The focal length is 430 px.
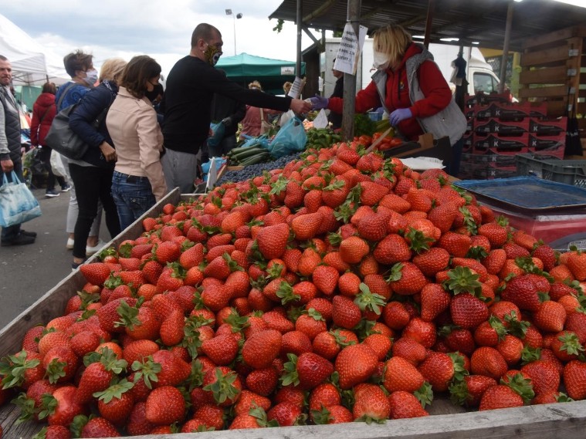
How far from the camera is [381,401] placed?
1352 millimetres

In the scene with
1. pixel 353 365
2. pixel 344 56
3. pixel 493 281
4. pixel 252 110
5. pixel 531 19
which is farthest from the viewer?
pixel 252 110

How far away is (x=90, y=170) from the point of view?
175 inches

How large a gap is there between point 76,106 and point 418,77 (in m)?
3.37

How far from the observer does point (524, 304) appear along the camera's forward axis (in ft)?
5.69

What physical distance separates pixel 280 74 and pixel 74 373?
14508 mm

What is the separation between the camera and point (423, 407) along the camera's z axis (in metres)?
1.45

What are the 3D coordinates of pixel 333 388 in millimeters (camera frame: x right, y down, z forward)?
(132, 558, 1430)

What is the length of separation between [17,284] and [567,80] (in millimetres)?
8017

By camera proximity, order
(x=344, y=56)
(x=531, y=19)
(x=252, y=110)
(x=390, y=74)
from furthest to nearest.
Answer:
(x=252, y=110) → (x=531, y=19) → (x=390, y=74) → (x=344, y=56)

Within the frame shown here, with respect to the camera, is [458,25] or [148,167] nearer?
[148,167]

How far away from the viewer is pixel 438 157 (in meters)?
3.99

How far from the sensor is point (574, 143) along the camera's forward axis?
6159 millimetres

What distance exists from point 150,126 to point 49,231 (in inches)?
163

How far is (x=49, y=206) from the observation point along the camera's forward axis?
28.2 ft

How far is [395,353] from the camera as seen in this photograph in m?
1.57

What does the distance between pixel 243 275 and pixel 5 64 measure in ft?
18.9

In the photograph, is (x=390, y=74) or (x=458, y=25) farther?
(x=458, y=25)

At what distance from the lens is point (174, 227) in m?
2.59

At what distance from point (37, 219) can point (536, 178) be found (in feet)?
25.2

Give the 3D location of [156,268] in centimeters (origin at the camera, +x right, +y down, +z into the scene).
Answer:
(-68, 25, 216)

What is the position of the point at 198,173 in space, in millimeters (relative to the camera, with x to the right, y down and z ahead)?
(-1326, -653, 6098)
